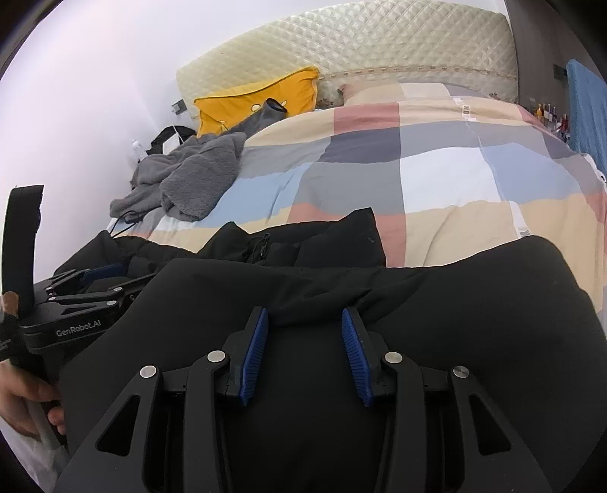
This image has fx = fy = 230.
**Depth comparison between point (495,235) and point (302,60): which is farther?**
point (302,60)

**Please identify which of point (148,162) and point (354,359) is nearest the camera.**
point (354,359)

**Point (204,84) is it farther from camera than point (210,152)? Return a boolean.**
true

**how far is it point (354,359) to point (495,235)
Use mm.**
290 millimeters

**How far away from the viewer does point (268,93) sit? Use mm.**
810 millimeters

**How far apart are point (302,60) and point (204,84) in real space, point to point? Use mm.**
541 millimeters

